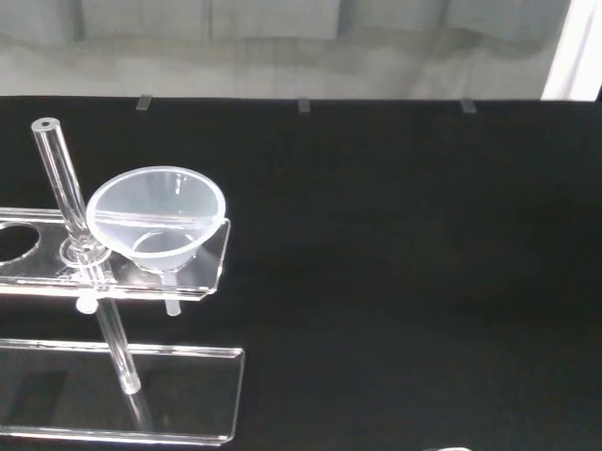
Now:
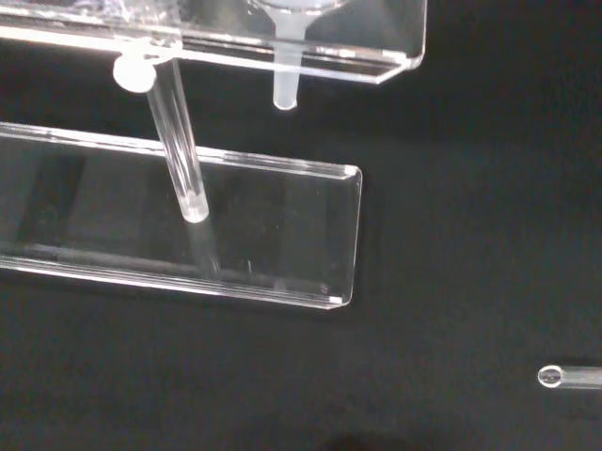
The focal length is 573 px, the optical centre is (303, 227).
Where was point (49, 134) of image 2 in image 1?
[38, 344]
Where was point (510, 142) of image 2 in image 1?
[345, 324]
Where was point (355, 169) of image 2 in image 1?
[240, 350]
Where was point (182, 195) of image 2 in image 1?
[121, 376]
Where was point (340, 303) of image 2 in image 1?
[226, 439]
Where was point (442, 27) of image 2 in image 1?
[304, 254]
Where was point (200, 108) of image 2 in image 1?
[140, 318]
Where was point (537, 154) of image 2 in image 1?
[362, 331]
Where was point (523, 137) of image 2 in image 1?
[354, 320]
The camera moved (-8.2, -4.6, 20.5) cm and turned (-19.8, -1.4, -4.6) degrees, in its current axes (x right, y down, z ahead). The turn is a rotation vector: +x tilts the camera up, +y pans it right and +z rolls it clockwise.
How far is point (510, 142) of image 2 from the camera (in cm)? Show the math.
In image 1: (345, 324)
Lens distortion: small
Corrected for the turn = (345, 324) rotated by (19.8, 1.4, 4.6) degrees = (359, 128)
Parallax in x = 359 - 510 = -151 px
Pixels from centre = 359 - 303 = 56 px
Depth = (focal length * move right - pixels from centre * move ahead) / parallax = (573 * (-8.2) - 56 * 20.5) / (-151) = (-4698.6 - 1148) / (-151) = -5846.6 / (-151) = 38.7 cm
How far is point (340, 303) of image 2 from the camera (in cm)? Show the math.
In image 1: (226, 439)
Lens distortion: small
Corrected for the turn = (226, 439) rotated by (19.8, 1.4, 4.6) degrees = (237, 226)
Parallax in x = 237 - 340 = -103 px
Pixels from centre = 237 - 303 = -66 px
Depth = (focal length * move right - pixels from centre * move ahead) / parallax = (573 * (-8.2) - (-66) * 20.5) / (-103) = (-4698.6 - (-1353)) / (-103) = -3345.6 / (-103) = 32.5 cm
